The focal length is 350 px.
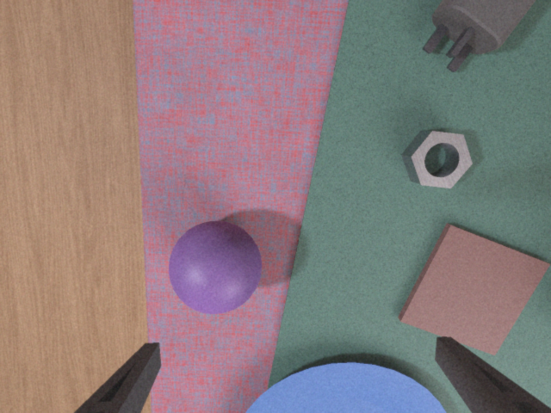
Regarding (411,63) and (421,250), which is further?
(421,250)

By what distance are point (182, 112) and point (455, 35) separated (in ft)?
0.66

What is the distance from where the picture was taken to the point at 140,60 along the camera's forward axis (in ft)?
0.83

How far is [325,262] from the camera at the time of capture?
285 mm

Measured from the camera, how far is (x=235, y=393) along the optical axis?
316mm

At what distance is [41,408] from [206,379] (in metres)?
1.34

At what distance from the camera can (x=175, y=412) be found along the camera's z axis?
32.1 cm

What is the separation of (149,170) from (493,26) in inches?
9.93

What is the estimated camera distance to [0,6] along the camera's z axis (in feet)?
3.12

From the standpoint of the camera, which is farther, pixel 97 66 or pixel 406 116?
pixel 97 66

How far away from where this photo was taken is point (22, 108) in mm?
1012

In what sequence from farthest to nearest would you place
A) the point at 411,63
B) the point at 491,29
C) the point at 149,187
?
1. the point at 149,187
2. the point at 411,63
3. the point at 491,29

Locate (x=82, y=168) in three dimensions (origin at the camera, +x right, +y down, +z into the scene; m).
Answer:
(-0.588, -0.117, 1.052)

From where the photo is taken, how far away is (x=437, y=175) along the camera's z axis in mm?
255

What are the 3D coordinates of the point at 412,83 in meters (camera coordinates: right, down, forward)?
(0.101, -0.090, 0.253)

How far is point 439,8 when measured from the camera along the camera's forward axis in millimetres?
225

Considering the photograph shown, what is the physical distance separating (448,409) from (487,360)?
5.9 centimetres

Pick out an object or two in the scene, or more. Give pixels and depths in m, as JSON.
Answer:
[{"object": "tile", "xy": [472, 289], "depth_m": 0.283}, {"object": "ball", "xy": [214, 267], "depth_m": 0.220}, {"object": "plug", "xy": [475, 25], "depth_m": 0.213}, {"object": "nut", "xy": [451, 163], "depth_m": 0.255}]
